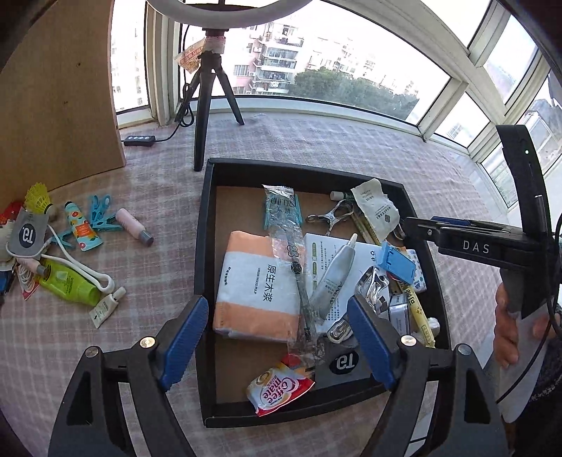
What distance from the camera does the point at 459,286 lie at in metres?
0.344

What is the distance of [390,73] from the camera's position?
0.420 metres

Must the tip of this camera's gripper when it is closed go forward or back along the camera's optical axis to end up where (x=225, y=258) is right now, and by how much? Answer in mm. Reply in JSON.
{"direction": "forward", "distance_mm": 92}

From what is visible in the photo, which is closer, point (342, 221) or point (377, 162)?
point (342, 221)

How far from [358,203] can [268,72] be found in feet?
1.183

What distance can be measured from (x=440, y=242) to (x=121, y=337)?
326 millimetres

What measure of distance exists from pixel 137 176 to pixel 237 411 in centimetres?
35.2

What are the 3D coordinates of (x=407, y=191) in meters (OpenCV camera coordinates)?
(0.305, -0.109, 0.433)

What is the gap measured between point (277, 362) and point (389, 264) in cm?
19.0

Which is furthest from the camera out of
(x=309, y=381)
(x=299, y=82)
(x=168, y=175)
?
(x=299, y=82)

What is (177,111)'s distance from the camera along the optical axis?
36.5 cm

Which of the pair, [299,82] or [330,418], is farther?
[299,82]

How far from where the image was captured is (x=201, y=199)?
0.242 meters

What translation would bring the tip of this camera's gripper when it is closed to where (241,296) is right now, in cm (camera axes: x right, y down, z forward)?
(-3.5, 2.0, 6.8)

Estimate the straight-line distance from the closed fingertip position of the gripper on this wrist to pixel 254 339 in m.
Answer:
0.096

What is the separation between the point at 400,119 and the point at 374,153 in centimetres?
32.9

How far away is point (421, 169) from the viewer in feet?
1.690

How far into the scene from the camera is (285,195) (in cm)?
25.7

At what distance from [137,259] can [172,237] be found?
0.057 m

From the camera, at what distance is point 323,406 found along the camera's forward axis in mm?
162

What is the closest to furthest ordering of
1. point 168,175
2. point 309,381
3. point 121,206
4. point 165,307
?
point 309,381 → point 165,307 → point 121,206 → point 168,175

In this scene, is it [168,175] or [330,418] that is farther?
[168,175]

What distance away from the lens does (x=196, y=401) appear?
176mm

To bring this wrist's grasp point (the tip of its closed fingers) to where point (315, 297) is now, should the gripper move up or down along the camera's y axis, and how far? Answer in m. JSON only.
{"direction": "down", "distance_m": 0.028}

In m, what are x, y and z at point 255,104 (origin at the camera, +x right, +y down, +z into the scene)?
(-0.052, -0.304, 0.424)

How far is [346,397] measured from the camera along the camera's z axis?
6.71 inches

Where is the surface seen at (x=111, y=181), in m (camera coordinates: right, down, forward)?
(-0.277, -0.094, 0.271)
